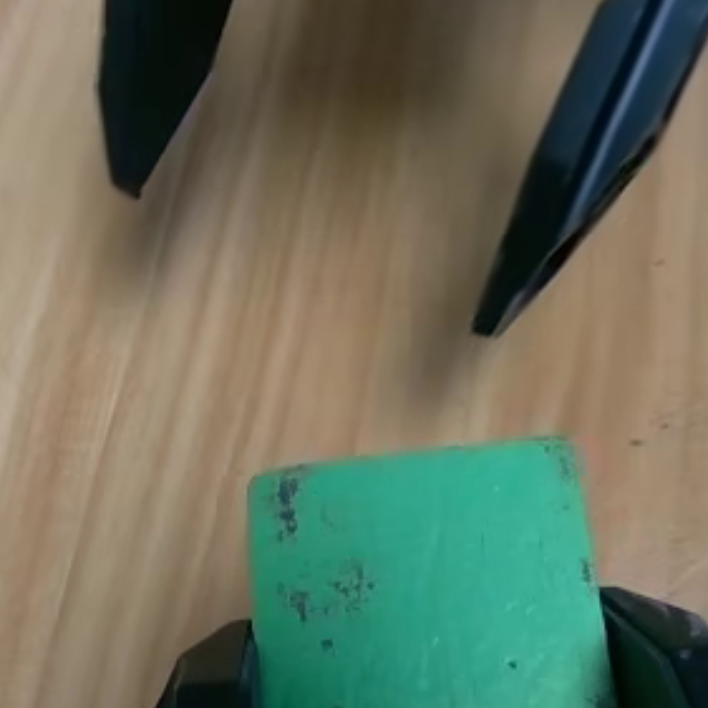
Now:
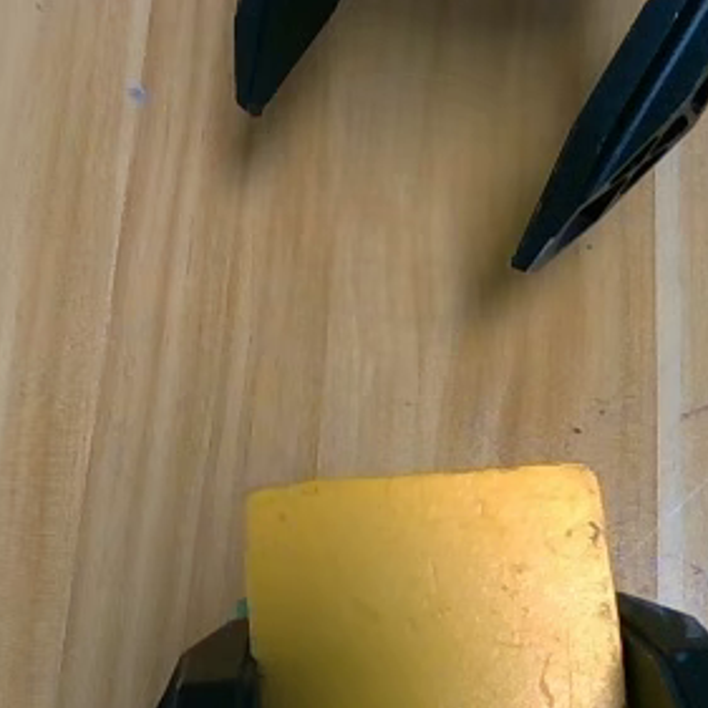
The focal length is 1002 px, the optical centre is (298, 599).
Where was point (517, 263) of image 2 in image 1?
moved
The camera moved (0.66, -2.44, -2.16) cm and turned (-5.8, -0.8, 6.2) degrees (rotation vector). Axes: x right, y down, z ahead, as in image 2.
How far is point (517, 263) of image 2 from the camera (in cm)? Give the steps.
Match in image 1: it moved, so can't triangulate
Depth ≈ 20.3 cm
